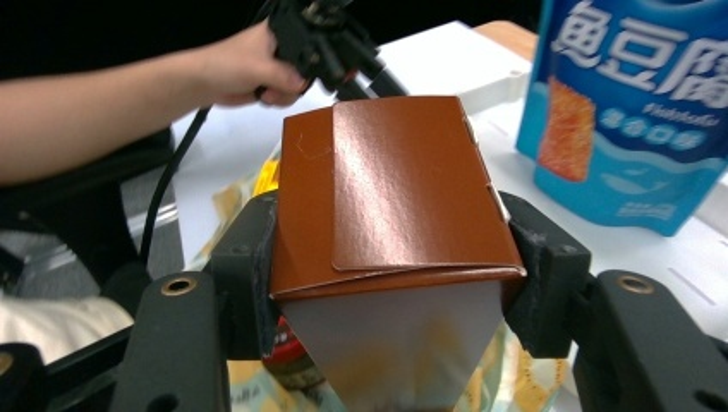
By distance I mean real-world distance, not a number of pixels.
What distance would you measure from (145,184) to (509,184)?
149.3cm

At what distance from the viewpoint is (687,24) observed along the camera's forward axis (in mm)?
221

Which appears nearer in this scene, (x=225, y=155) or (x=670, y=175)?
(x=670, y=175)

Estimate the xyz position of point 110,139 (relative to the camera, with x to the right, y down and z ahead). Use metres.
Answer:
(-0.256, -0.067, 0.376)

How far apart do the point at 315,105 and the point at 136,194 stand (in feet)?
4.036

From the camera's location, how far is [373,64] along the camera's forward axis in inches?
13.35

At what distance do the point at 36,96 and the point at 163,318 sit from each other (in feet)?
1.365

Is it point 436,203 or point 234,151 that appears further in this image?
point 234,151

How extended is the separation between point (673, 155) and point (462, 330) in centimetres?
25.9

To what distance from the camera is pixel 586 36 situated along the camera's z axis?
266 millimetres

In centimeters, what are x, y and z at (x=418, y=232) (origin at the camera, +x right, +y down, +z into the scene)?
(1.2, 0.6, 8.0)

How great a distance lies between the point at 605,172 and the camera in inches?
11.59

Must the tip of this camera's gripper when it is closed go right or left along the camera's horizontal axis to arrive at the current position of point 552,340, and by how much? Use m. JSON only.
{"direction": "right", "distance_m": 0.031}

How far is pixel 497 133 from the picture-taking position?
16.83 inches

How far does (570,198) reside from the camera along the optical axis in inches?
13.12

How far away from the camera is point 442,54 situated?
1.874 feet

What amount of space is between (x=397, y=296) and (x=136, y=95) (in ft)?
1.238

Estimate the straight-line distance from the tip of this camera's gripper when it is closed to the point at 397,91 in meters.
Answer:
0.252

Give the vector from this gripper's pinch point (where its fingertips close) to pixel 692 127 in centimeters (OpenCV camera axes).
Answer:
(20.3, -5.6, 12.5)

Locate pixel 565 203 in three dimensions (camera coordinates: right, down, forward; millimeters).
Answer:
(186, -2, 341)

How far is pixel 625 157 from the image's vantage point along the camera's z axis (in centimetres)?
27.6

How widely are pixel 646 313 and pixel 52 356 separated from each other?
0.342 meters

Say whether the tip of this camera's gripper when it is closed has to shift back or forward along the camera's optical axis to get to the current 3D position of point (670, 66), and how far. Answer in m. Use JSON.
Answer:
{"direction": "forward", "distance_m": 0.120}

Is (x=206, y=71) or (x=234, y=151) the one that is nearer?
(x=206, y=71)

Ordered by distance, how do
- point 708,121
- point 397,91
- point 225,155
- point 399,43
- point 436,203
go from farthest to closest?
1. point 399,43
2. point 225,155
3. point 397,91
4. point 708,121
5. point 436,203

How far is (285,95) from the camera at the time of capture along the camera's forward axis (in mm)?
348

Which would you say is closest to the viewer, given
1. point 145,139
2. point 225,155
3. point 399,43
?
point 145,139
